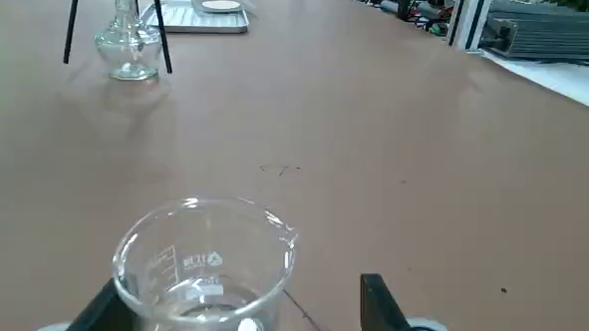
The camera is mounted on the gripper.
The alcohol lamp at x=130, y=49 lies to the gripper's left.
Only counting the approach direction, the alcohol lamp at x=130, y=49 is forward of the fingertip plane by 11.9 inches.
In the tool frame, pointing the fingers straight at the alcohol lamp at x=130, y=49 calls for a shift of 6.1 inches left and 5.0 inches up.
